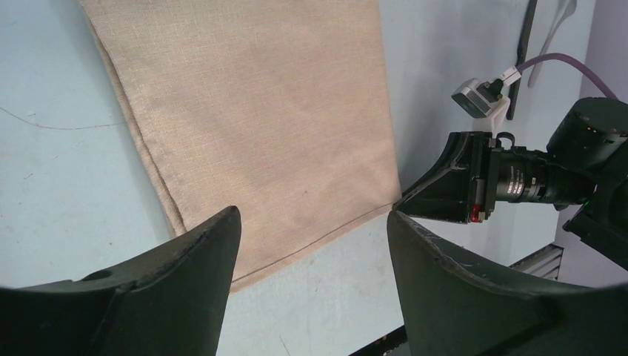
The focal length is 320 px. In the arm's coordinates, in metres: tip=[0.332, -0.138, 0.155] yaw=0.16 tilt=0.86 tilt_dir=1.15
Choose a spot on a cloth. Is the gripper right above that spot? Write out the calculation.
Cloth: pixel (249, 77)
Going straight down, the gripper lands at: (220, 173)
Gap right in the picture ≈ 0.029 m
Gap up in the picture ≈ 0.079 m
Picture right, in the arm's axes = (cos(yaw), sin(yaw)) = (cos(0.16), sin(0.16)) = (0.987, 0.159)
Picture up, in the arm's axes = (-sin(yaw), cos(yaw)) = (-0.159, 0.987)
Move = gap right × picture right + gap up × picture up = 0.029 × (0.987, 0.159) + 0.079 × (-0.159, 0.987) = (0.016, 0.083) m
Target = tip + move = (0.332, -0.138) + (0.016, 0.083) = (0.348, -0.055) m
Length of the move = √(0.016² + 0.083²) = 0.085 m
Lined up (within 0.02 m)? 0.085 ≥ 0.02, so no
